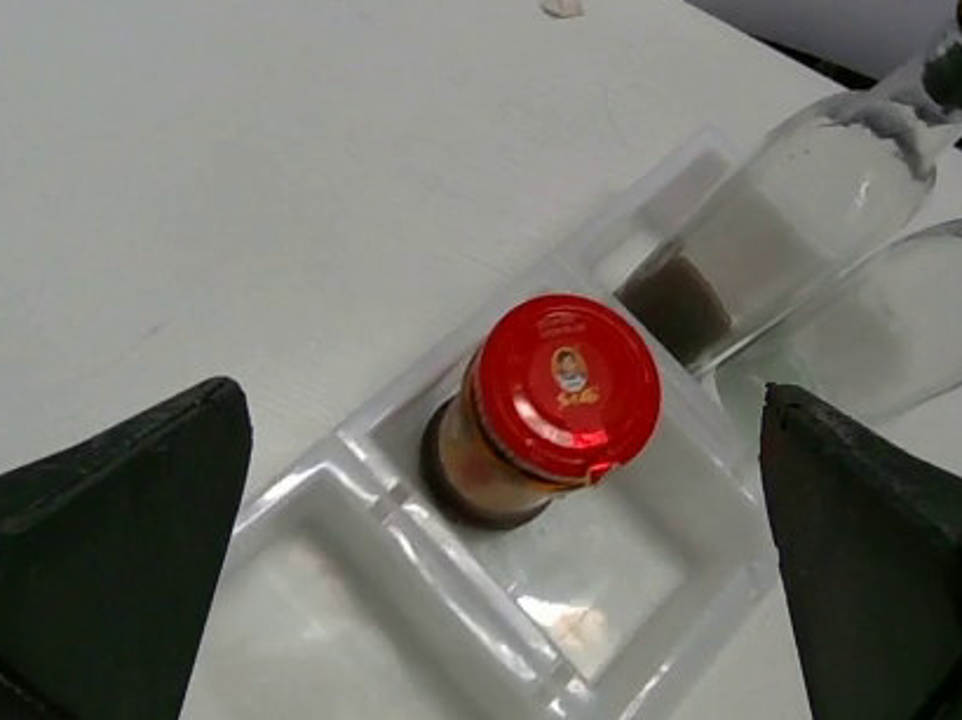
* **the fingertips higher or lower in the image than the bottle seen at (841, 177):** lower
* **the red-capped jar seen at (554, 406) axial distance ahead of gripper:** 85 mm
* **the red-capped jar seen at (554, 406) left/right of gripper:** right
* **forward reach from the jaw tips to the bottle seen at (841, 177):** 147 mm
